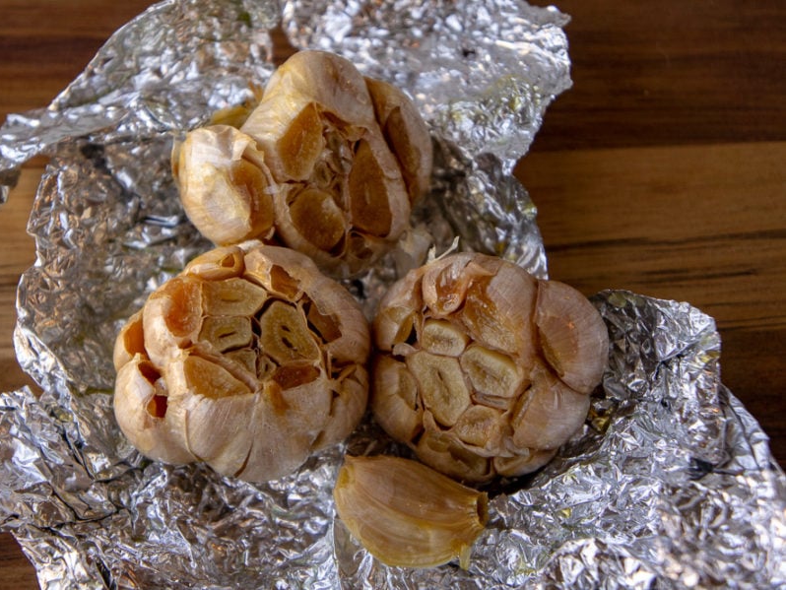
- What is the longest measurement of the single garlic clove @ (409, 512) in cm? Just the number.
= 3.2
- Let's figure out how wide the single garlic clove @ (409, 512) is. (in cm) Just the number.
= 2.2
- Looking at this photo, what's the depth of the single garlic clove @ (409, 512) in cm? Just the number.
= 27.1
